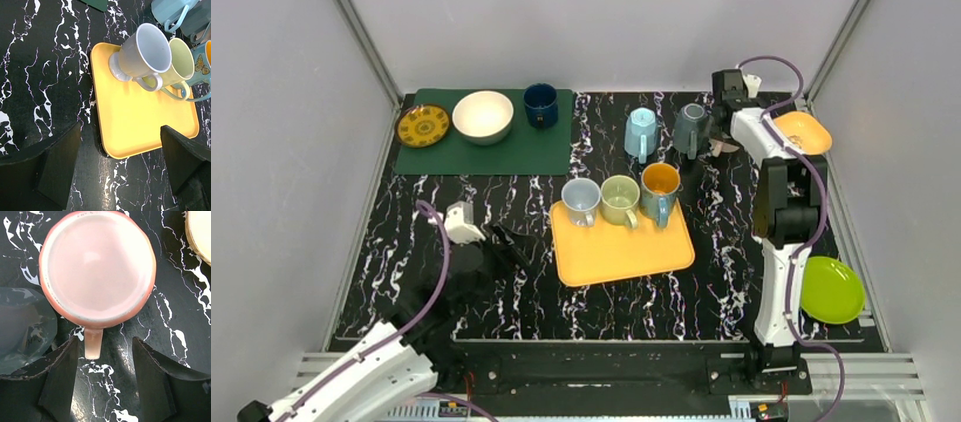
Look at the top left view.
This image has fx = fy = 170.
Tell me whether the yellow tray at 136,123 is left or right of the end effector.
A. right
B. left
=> A
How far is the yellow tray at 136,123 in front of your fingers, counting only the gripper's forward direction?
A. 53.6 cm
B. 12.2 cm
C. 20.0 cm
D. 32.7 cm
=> B
